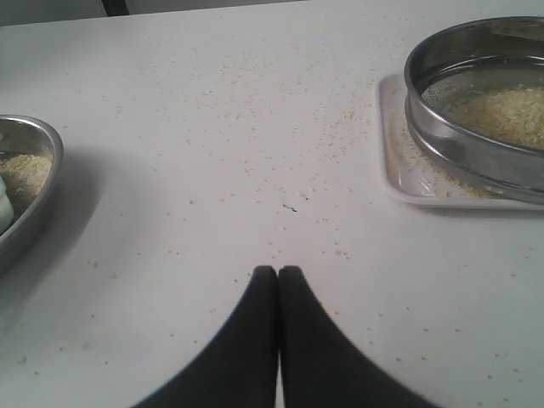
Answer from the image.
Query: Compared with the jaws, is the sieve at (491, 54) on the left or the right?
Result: right
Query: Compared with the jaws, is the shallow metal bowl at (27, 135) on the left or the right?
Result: left
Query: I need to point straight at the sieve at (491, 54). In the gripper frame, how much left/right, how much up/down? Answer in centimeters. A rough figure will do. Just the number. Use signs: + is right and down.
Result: 21, -5
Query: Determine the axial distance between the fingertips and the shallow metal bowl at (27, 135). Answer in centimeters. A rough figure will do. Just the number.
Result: 28
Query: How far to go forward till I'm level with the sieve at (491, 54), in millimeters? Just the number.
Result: 332
